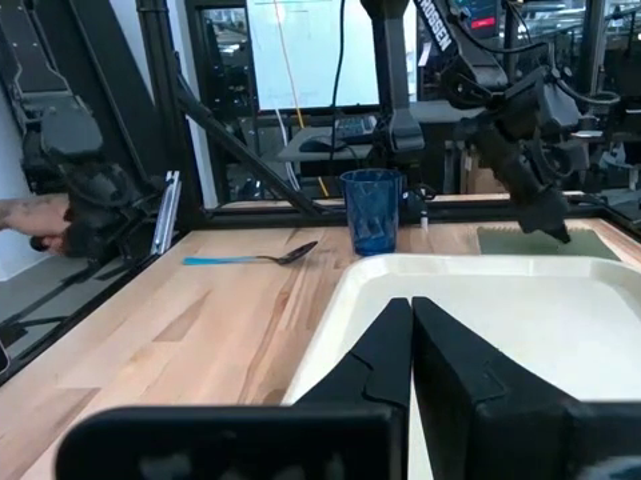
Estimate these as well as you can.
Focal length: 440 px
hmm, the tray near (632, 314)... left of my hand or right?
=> Confirmed: right.
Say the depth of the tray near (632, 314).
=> I'd estimate 45.0 cm.
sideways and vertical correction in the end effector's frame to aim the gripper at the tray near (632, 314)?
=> The gripper should go 25.9 cm to the right and 17.3 cm down.
